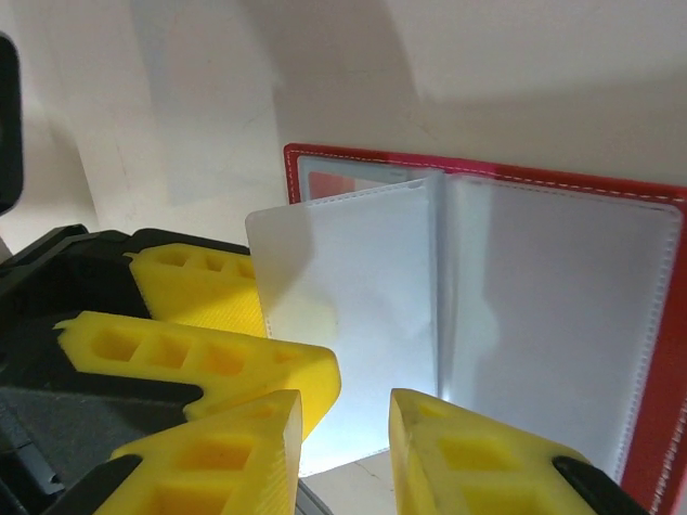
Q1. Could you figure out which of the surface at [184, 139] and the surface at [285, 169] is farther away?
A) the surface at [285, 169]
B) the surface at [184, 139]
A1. B

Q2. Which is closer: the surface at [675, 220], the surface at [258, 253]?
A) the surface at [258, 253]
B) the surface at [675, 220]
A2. B

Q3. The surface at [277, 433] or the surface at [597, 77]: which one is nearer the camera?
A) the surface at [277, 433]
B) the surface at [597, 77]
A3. A

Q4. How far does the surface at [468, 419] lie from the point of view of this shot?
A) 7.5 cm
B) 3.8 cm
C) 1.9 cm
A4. A

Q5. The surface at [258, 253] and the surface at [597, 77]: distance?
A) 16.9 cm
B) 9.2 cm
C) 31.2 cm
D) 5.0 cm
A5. B

